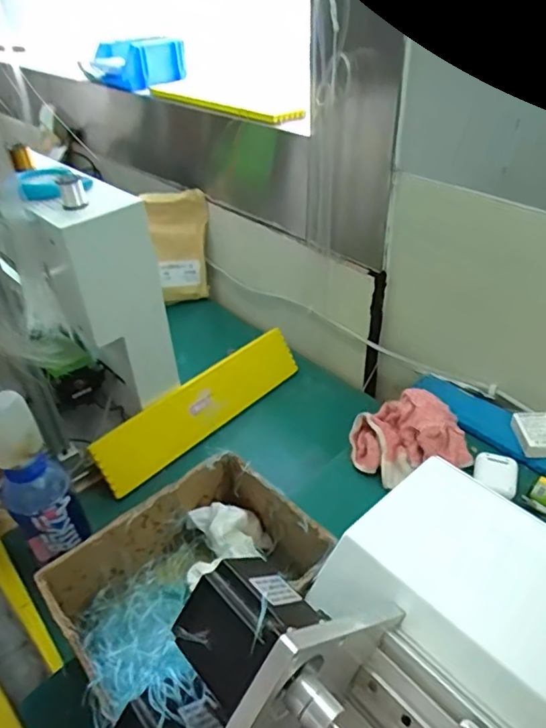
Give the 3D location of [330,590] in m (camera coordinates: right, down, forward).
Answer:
(0.042, 0.166, 0.392)

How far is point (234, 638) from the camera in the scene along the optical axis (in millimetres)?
263

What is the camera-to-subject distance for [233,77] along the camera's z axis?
173.0cm

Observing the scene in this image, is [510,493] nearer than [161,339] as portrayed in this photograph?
Yes

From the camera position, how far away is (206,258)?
1.074 metres

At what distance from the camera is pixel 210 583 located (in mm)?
279

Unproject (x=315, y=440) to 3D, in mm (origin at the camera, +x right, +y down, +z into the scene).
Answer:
(69, 124, 860)

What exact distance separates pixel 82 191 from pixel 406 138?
0.383m

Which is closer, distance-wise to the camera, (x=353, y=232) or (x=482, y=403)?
(x=482, y=403)

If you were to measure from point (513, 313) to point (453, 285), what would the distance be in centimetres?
8.5

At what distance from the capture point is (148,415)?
0.733 m

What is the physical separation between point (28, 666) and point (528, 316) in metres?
0.643

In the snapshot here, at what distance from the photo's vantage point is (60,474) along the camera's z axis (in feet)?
1.902

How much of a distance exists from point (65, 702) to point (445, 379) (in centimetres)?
55.2

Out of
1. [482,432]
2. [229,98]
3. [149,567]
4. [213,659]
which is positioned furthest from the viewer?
[229,98]

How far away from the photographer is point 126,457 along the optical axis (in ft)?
2.337

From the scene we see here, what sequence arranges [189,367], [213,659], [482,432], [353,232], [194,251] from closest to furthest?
1. [213,659]
2. [482,432]
3. [353,232]
4. [189,367]
5. [194,251]

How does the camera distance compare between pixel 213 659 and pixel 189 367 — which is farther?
pixel 189 367

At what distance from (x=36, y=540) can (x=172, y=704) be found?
0.349 m

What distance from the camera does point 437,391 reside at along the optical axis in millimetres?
713

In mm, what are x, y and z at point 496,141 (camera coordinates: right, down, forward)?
(232, -231, 554)

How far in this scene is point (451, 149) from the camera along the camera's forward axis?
601mm

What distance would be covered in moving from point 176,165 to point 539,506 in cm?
134.8
